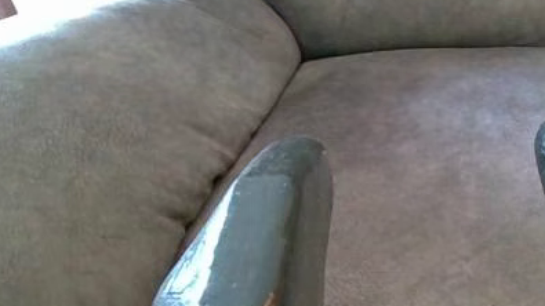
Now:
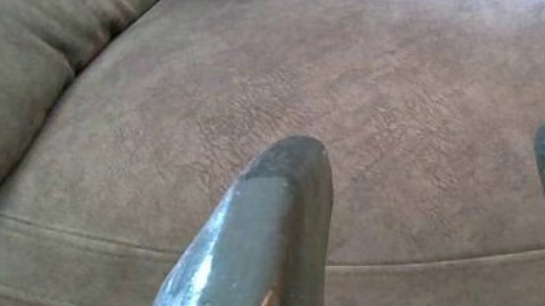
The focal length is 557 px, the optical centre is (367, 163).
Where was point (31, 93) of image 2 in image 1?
[156, 271]
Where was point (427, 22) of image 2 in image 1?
[498, 226]
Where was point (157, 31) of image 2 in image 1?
hidden
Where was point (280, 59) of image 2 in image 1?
[366, 253]
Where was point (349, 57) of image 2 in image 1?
[427, 259]
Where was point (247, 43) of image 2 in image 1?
[337, 228]
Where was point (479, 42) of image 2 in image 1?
[544, 256]
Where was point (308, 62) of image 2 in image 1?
[390, 260]
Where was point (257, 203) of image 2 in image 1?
on the gripper
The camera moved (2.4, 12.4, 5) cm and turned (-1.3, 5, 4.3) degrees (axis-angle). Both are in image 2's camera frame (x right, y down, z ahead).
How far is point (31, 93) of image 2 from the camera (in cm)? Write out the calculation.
In image 1: (156, 271)
Lens distortion: small
With the camera's turn undone = (156, 271) rotated by (1.3, -5, -4.3) degrees = (108, 280)
Shift in y = 280 − 93 = 187 px
Pixels from centre = 280 − 163 = 117 px
Depth = (focal length × move down − pixels from centre × move ahead) ÷ shift = (557 × 12.4 − 117 × 5) ÷ 187 = (6906.8 − 585) ÷ 187 = 6321.8 ÷ 187 = 33.8 cm
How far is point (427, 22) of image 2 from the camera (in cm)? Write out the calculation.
In image 1: (498, 226)
Lens distortion: small
With the camera's turn undone = (498, 226) rotated by (1.3, -5, -4.3) degrees = (451, 204)
Shift in y = 204 − 22 = 182 px
Pixels from centre = 204 − 163 = 41 px
Depth = (focal length × move down − pixels from centre × move ahead) ÷ shift = (557 × 12.4 − 41 × 5) ÷ 182 = (6906.8 − 205) ÷ 182 = 6701.8 ÷ 182 = 36.8 cm
